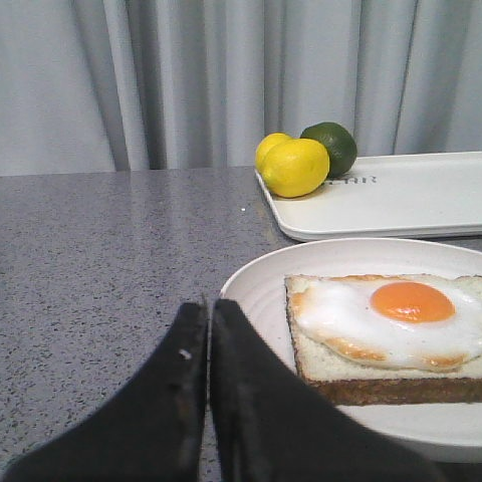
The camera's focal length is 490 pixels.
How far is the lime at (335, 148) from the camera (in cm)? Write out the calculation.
Actual span ≈ 6.7 cm
Edges: (317, 124), (349, 168)
Span in the image = √((349 - 317)² + (168 - 124)²) = 54 px
Distance from the camera = focal length · actual span / span in the image = 490 · 6.7 / 54 = 60.8 cm
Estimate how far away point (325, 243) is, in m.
0.354
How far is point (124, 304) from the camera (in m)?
0.340
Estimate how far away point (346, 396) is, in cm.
22.8
